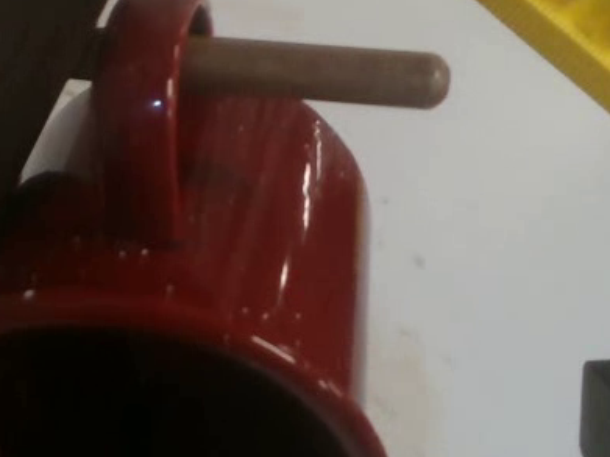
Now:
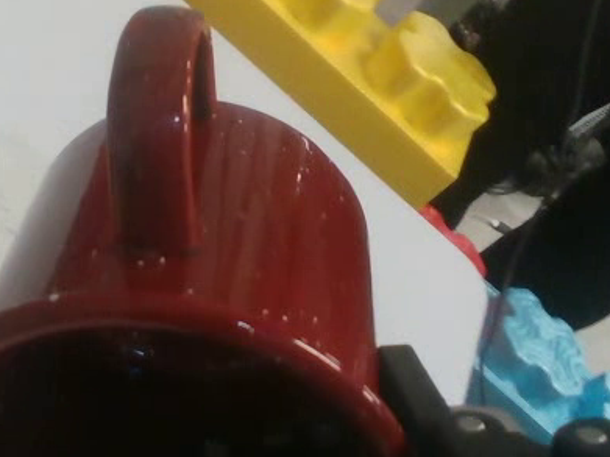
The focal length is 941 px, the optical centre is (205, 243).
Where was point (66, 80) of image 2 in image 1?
hidden
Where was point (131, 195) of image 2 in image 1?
moved
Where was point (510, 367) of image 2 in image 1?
out of view
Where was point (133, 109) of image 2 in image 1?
moved
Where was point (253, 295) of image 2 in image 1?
moved
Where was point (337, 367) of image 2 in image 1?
moved
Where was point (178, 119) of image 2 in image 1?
moved
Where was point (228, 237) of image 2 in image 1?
moved
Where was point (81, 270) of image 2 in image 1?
moved
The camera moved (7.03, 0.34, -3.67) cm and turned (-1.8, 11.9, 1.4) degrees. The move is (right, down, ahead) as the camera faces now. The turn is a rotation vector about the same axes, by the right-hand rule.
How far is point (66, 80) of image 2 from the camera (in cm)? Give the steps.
Match in image 1: hidden, so can't triangulate
Estimated depth ≈ 50.4 cm
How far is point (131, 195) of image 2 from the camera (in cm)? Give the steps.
Match in image 1: it moved, so can't triangulate
Estimated depth ≈ 13.3 cm
